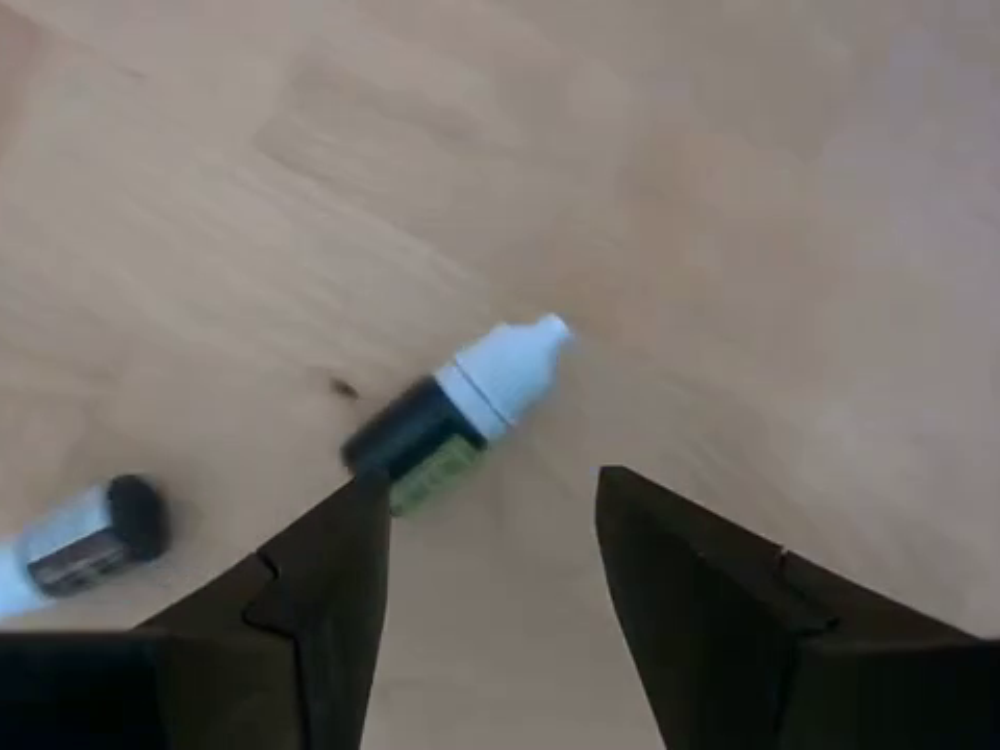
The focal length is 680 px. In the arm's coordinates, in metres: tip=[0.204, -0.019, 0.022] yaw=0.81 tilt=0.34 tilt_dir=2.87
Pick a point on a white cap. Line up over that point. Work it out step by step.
White cap: at (505, 371)
Spot straight below the gripper: (501, 460)
Error right in the image ≈ 0.001 m
Error up in the image ≈ 0.019 m
Image right, in the arm's axes = (cos(yaw), sin(yaw)) = (cos(0.81), sin(0.81)) = (0.689, 0.724)
Image up, in the arm's axes = (-sin(yaw), cos(yaw)) = (-0.724, 0.689)
Move = error right × image right + error up × image up = 0.001 × (0.689, 0.724) + 0.019 × (-0.724, 0.689) = (-0.013, 0.014) m
New position = tip + move = (0.204, -0.019) + (-0.013, 0.014) = (0.191, -0.005) m
Distance to move = √((-0.013)² + 0.014²) = 0.019 m
Lined up before moving (within 0.02 m)? 0.019 < 0.02, so yes
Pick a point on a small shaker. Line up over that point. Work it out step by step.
Small shaker: at (69, 548)
Spot straight below the gripper: (501, 460)
Error right in the image ≈ -0.086 m
Error up in the image ≈ -0.018 m
Image right, in the arm's axes = (cos(yaw), sin(yaw)) = (cos(0.81), sin(0.81)) = (0.689, 0.724)
Image up, in the arm's axes = (-sin(yaw), cos(yaw)) = (-0.724, 0.689)
Move = error right × image right + error up × image up = -0.086 × (0.689, 0.724) + (-0.018) × (-0.724, 0.689) = (-0.046, -0.075) m
New position = tip + move = (0.204, -0.019) + (-0.046, -0.075) = (0.158, -0.094) m
Distance to move = √((-0.046)² + (-0.075)²) = 0.088 m
Lined up before moving (within 0.02 m)? 0.088 ≥ 0.02, so no
